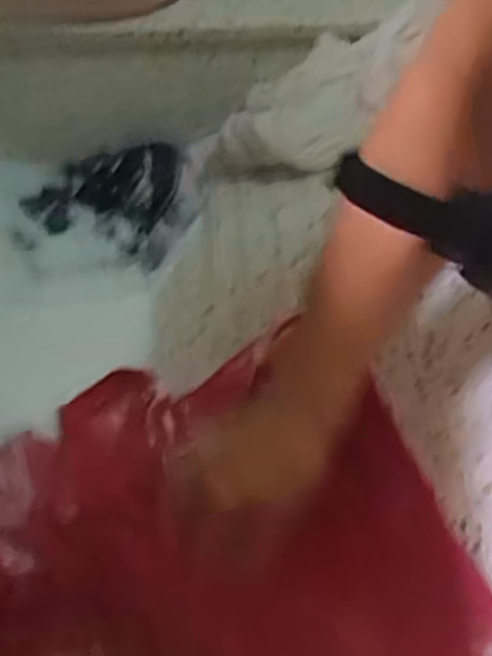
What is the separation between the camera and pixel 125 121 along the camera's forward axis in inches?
28.89

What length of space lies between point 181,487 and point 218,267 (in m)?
0.216

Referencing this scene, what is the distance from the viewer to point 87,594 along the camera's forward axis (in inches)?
19.83

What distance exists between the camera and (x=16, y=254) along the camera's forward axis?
0.701 metres

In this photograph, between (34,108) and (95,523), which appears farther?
(34,108)

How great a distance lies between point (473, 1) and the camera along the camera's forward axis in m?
0.311

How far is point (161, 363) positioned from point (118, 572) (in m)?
0.185

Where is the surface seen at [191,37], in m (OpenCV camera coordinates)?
(-0.048, -0.256, 0.654)

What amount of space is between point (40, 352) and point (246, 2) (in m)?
0.364

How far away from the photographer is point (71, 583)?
1.662 ft

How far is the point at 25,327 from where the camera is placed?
66.2 centimetres

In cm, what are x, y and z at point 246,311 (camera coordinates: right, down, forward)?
(0.1, -1.3, 60.2)

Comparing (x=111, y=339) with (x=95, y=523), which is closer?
(x=95, y=523)

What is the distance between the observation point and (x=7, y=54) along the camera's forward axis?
0.666 meters

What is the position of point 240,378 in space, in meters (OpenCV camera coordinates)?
(-0.004, 0.039, 0.560)

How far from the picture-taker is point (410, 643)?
1.314 ft

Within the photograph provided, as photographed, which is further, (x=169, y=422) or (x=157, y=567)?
(x=169, y=422)

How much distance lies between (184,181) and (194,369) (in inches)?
7.07

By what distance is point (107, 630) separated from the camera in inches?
19.46

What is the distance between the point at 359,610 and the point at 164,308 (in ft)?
1.091

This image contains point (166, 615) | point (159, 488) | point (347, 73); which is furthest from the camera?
point (347, 73)

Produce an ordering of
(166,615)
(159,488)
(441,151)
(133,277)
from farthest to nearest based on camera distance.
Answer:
(133,277), (159,488), (166,615), (441,151)

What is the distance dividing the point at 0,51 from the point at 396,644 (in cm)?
58.3
